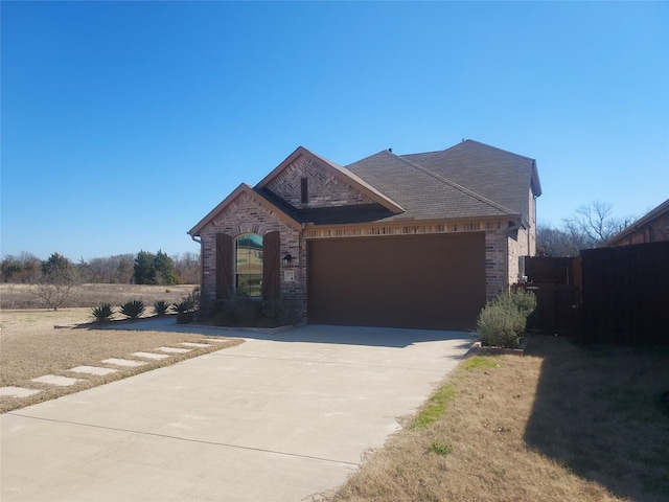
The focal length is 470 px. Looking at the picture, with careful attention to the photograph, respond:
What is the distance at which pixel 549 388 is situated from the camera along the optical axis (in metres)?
6.30

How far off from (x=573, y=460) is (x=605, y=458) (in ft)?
1.05

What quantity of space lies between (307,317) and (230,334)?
2.59 m

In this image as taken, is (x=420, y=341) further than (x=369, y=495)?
Yes

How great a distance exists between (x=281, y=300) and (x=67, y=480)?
32.8 ft

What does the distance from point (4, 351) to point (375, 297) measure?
881cm

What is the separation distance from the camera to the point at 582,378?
6715 millimetres

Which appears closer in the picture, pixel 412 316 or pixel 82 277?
pixel 412 316

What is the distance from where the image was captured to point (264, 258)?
14.4 meters

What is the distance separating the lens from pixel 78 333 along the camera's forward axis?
499 inches

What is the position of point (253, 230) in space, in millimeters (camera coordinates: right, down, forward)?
(-2524, -635, 14648)

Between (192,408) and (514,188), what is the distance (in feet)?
45.8

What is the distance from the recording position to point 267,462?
14.0 feet

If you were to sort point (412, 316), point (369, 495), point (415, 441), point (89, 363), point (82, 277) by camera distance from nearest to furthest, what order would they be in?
point (369, 495), point (415, 441), point (89, 363), point (412, 316), point (82, 277)

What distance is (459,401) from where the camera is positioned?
5.77 meters

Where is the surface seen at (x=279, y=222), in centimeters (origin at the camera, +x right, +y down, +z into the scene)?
(-167, -87, 1428)

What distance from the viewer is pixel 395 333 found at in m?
12.1

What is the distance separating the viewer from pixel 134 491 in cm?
378

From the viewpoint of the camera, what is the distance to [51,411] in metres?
5.86

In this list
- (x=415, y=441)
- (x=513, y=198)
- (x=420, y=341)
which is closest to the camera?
(x=415, y=441)

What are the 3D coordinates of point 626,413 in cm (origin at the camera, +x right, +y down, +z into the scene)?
(323, 180, 520)

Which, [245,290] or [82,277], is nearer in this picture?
[245,290]

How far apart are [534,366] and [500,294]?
170 inches
